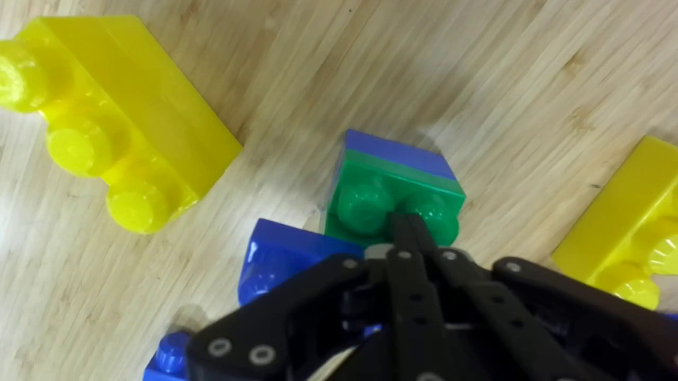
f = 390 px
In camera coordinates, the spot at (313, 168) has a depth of 25 cm.
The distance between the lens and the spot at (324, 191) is 26 cm.
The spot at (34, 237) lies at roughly 28 cm from the camera.
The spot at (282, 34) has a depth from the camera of 21 cm.
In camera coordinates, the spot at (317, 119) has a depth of 23 cm.
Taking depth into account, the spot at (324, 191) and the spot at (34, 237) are 21 cm apart.
